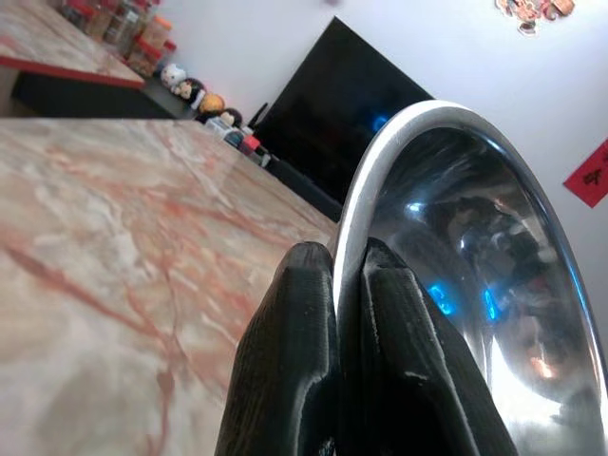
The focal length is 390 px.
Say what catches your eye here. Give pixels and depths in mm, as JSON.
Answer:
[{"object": "steel bowl", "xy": [475, 286], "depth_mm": 185}]

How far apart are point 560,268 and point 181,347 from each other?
284 millimetres

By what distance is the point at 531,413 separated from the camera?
177 millimetres

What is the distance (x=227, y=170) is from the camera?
2.647 feet

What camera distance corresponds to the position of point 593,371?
17.5 cm

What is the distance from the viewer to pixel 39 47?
0.715 m

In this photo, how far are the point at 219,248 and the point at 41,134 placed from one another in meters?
0.256

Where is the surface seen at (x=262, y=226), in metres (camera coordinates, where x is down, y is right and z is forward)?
(-0.003, -0.078, 0.678)

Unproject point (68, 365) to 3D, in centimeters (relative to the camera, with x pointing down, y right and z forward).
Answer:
(9.1, -15.9, 25.6)

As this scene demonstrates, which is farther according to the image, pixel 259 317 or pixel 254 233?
pixel 254 233

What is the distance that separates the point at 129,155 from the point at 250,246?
0.227 metres

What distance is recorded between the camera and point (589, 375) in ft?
0.575

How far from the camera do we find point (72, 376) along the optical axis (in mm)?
252

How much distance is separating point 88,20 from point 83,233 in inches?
59.39

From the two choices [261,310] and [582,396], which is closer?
[261,310]

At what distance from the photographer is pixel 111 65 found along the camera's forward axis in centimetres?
90.4

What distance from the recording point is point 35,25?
0.800 metres

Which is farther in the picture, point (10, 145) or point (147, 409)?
point (10, 145)
